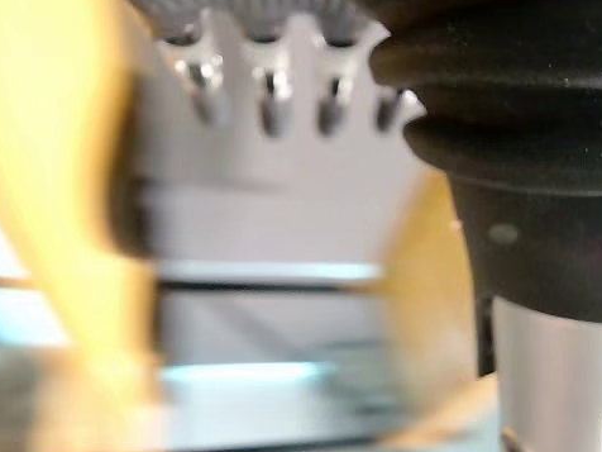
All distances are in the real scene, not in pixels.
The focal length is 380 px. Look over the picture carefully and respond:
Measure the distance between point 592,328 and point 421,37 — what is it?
0.060 meters

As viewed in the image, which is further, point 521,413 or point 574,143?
point 521,413

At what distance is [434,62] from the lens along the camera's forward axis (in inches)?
2.54

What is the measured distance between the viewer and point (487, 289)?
8.5cm

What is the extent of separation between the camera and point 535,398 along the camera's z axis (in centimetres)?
8.3

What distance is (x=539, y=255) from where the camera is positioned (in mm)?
73

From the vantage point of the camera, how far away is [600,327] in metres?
0.072

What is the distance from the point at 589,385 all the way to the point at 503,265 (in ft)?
0.085

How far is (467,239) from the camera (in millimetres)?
86

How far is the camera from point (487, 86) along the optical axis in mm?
62

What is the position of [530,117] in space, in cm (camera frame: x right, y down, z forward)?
(3.7, -1.7, 6.2)

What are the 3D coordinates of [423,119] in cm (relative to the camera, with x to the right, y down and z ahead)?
(2.5, -2.2, 7.8)

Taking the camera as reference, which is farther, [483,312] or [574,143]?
[483,312]

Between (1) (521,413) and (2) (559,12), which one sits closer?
(2) (559,12)

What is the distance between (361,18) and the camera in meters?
0.096

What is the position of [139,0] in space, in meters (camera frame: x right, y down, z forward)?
(-0.044, -0.061, 0.100)

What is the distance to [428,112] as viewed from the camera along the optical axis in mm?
78

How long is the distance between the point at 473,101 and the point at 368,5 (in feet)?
0.088

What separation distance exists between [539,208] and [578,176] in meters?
0.011
